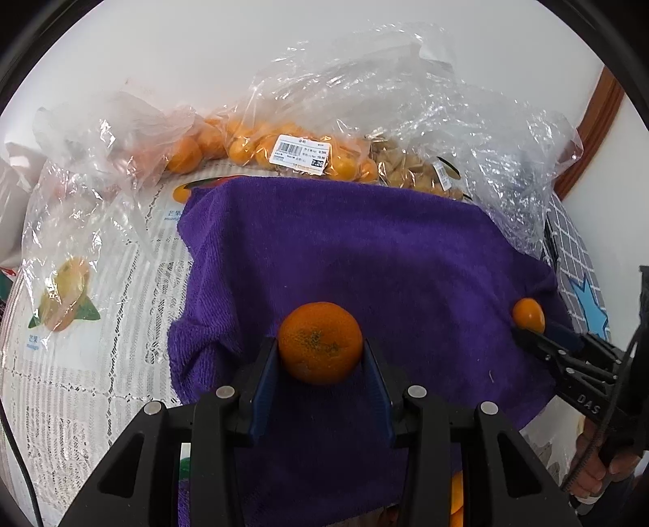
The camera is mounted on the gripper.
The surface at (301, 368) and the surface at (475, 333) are 15 centimeters apart.
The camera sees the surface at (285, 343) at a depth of 11 centimeters.
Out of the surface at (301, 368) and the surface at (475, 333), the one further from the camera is the surface at (475, 333).
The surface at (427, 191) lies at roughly 25 centimeters from the camera.
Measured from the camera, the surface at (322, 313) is 11 centimeters away.
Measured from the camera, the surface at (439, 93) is 22 centimeters away.
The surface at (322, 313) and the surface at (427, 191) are 22 centimeters apart.
